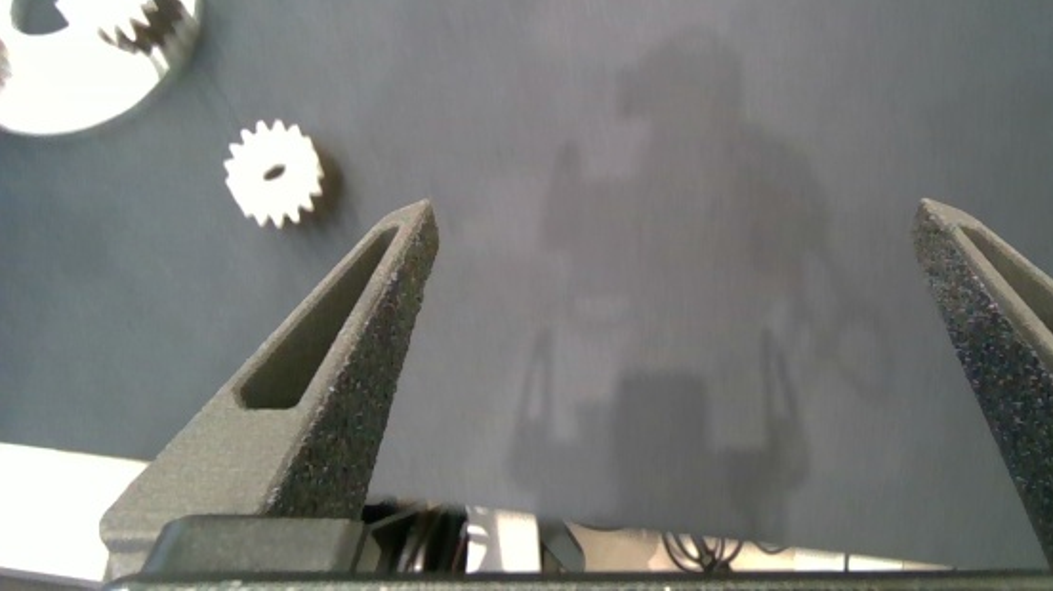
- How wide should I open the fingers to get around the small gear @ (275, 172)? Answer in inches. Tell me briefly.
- About 1.6 inches across.
